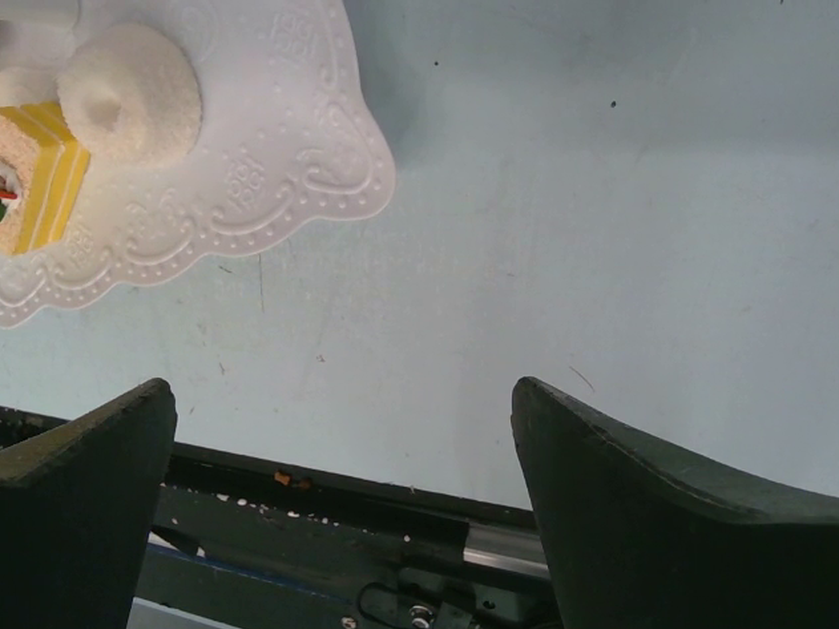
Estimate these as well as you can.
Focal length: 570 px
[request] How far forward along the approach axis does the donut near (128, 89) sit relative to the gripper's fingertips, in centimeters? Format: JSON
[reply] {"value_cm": 12.7}
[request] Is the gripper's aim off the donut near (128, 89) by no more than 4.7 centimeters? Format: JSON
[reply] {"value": false}
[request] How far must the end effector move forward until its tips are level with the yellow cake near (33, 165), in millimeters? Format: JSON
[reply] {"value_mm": 122}
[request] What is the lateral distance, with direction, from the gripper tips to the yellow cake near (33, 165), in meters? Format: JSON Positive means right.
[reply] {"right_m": -0.130}
